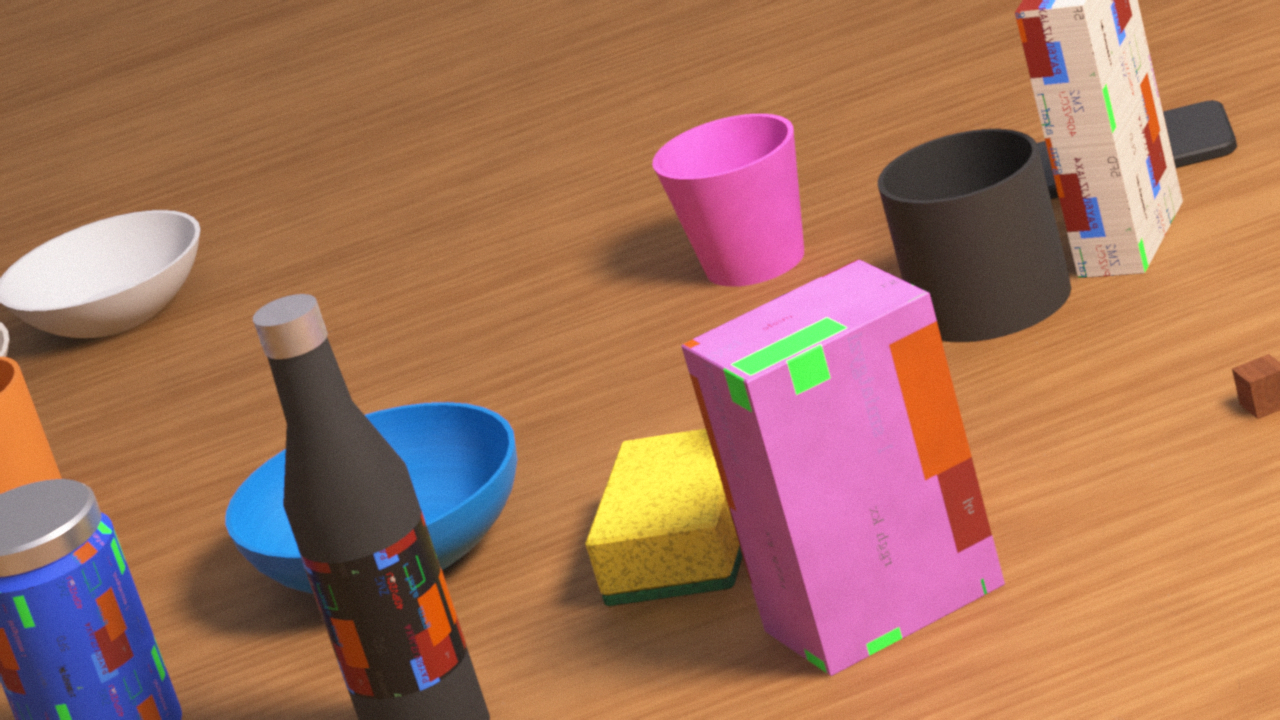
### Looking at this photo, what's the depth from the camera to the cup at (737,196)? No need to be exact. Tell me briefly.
Approximately 7 feet.

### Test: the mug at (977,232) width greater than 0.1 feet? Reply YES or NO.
YES

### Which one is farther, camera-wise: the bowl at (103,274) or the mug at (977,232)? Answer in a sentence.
My answer is the bowl.

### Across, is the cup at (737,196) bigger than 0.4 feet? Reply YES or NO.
NO

